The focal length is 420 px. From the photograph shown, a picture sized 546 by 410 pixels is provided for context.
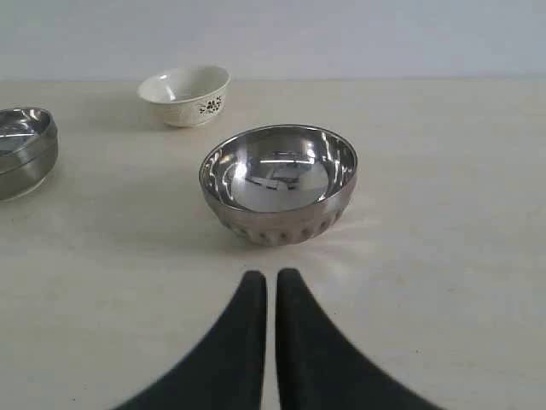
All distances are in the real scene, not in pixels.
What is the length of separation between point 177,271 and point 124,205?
0.127 metres

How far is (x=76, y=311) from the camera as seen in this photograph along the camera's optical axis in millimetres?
339

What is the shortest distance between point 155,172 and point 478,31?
0.473m

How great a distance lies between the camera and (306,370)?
7.0cm

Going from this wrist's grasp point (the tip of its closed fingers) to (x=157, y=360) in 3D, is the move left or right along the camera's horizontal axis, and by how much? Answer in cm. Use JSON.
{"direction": "left", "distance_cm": 7.9}

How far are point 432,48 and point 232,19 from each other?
0.983 feet

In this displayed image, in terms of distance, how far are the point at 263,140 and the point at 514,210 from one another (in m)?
0.237

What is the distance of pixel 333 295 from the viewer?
1.066ft

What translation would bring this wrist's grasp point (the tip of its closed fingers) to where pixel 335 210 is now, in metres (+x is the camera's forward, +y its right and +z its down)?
(0.217, 0.052, -0.013)

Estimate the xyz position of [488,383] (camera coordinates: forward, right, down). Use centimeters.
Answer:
(25.8, 13.2, 11.9)

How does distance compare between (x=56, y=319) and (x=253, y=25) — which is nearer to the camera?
(x=56, y=319)

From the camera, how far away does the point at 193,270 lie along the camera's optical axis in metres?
0.362

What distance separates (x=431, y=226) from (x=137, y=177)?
32.4 centimetres

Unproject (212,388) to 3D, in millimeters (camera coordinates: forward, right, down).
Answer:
(64, -9, 30)

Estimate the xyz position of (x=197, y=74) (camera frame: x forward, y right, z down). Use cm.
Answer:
(61.4, -10.8, -16.4)

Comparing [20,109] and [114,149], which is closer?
[20,109]

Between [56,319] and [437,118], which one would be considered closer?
[56,319]

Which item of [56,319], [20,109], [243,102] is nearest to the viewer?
[56,319]

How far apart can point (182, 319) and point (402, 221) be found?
20.8 centimetres

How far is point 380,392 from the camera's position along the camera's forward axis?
0.208ft

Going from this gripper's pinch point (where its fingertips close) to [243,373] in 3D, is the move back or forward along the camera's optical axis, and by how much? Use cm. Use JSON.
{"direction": "back", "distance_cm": 5.2}

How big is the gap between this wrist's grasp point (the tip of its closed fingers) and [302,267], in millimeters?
236

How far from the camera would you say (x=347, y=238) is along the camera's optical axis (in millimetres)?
374

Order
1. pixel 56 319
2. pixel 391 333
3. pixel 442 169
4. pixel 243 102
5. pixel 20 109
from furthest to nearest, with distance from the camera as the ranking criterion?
pixel 243 102, pixel 20 109, pixel 442 169, pixel 56 319, pixel 391 333

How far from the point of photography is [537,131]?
0.485 meters

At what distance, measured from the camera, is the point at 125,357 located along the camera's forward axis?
300 millimetres

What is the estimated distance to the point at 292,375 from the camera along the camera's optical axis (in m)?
0.070
